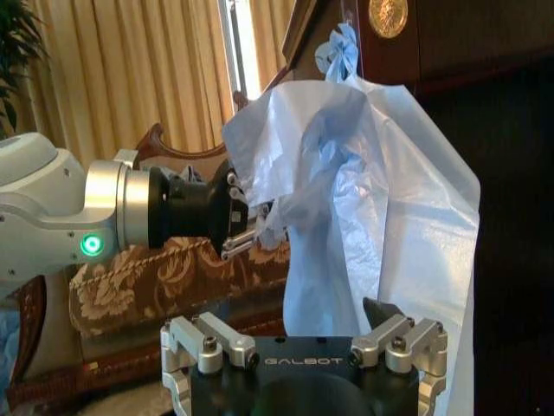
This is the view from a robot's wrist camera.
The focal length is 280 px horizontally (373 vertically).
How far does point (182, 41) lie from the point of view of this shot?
2.31 meters.
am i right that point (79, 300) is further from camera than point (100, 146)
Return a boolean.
False
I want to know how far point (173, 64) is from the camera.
2.34 meters.
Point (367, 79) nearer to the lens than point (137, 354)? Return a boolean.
True
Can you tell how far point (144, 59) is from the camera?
2.33 meters.
